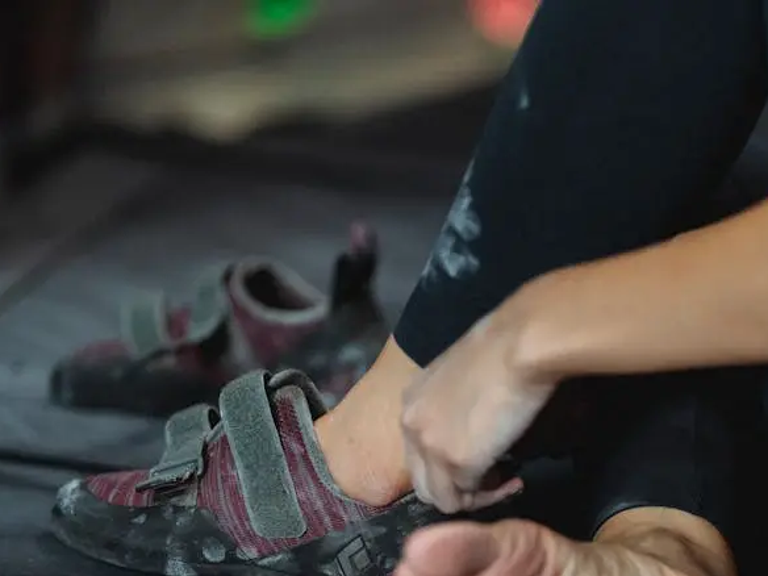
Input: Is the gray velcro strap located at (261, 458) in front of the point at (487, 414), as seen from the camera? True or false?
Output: False.
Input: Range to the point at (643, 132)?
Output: 99.2 cm.
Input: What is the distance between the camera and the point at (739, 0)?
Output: 96.4 cm.
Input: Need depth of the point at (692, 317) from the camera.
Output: 86.9 cm.
